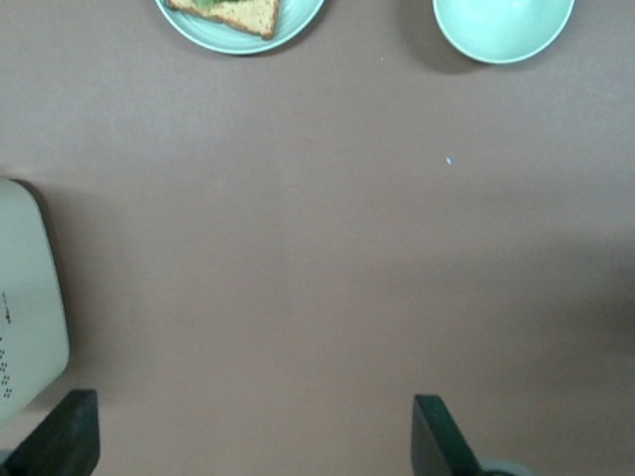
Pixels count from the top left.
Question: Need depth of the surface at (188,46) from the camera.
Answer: About 57.3 centimeters from the camera.

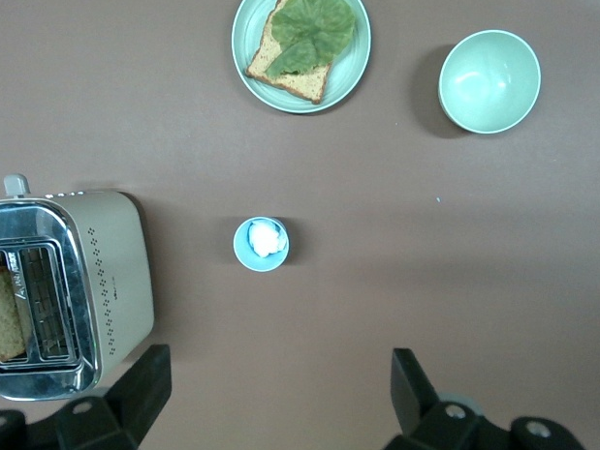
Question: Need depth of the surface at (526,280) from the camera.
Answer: About 59.0 centimeters from the camera.

